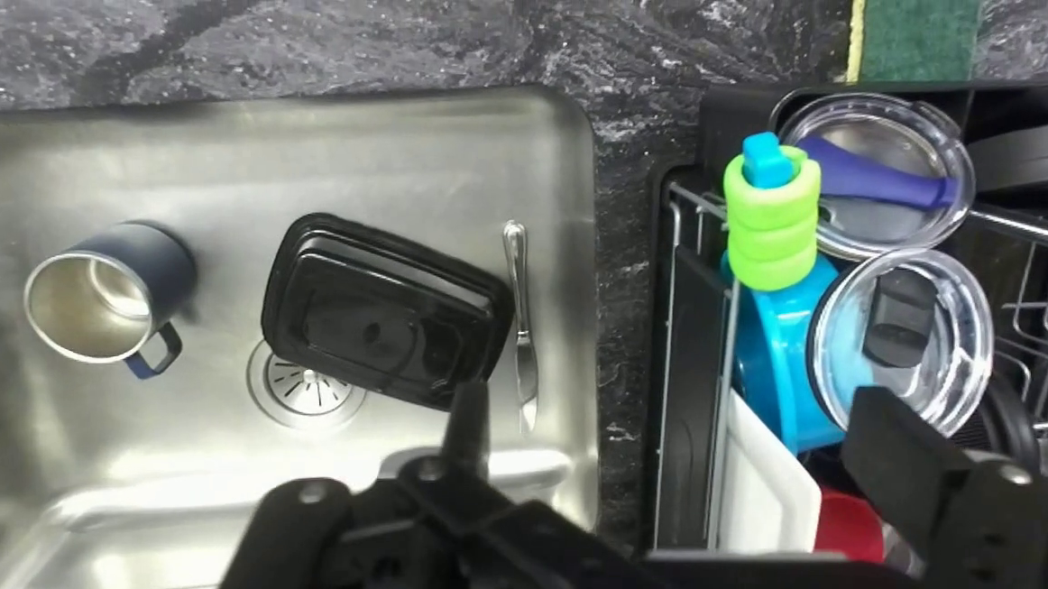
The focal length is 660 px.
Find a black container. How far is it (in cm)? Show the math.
Location: (388, 314)
Endpoints: (270, 272), (499, 354)
Apparent size = √((499 - 270)² + (354 - 272)²) = 243 px
Actual size ≈ 22.1 cm
Depth = focal length · actual size / apparent size = 660 · 22.1 / 243 = 60.0 cm
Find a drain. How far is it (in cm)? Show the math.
Location: (303, 398)
Endpoints: (248, 370), (348, 419)
Apparent size = √((348 - 248)² + (419 - 370)²) = 111 px
Actual size ≈ 10.9 cm
Depth = focal length · actual size / apparent size = 660 · 10.9 / 111 = 64.8 cm
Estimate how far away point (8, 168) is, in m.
0.556
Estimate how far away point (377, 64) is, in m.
0.432
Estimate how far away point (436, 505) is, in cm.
10.6
